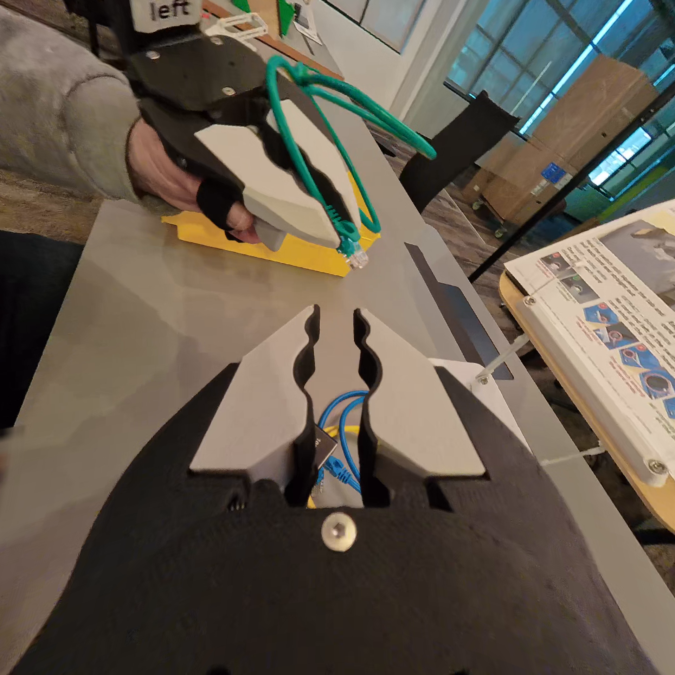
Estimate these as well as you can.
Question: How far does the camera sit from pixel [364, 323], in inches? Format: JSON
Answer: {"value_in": 4.6}

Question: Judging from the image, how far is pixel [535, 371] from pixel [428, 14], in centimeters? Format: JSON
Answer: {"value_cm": 495.6}

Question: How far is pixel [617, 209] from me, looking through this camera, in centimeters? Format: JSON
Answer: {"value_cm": 389.3}

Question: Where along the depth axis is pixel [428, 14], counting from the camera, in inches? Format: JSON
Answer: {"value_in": 150.7}

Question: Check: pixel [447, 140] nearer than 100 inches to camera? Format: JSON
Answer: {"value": true}

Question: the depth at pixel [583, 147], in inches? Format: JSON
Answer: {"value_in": 112.1}

